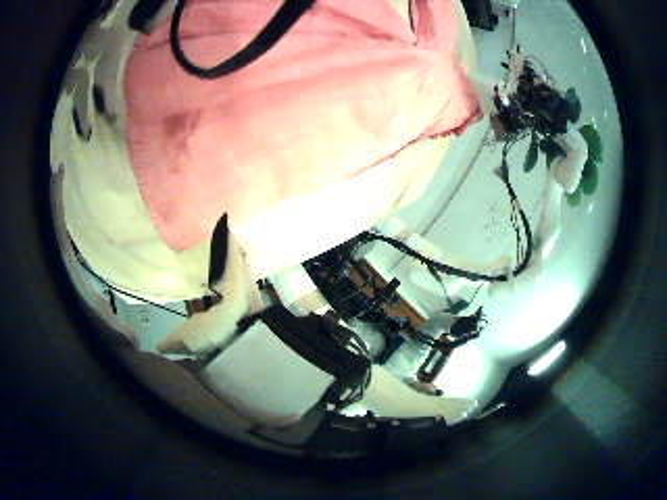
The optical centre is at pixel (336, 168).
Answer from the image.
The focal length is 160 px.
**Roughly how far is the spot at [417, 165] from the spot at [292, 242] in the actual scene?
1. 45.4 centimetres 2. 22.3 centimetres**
1. 45.4 centimetres

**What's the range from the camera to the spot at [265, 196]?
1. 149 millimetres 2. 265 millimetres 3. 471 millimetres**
1. 149 millimetres

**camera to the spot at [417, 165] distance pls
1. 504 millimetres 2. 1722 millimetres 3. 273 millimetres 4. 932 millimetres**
1. 504 millimetres

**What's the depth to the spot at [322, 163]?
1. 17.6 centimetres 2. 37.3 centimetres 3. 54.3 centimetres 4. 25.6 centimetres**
1. 17.6 centimetres

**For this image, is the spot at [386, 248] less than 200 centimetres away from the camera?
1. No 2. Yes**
2. Yes

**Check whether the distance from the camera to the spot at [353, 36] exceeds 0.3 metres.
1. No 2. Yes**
1. No

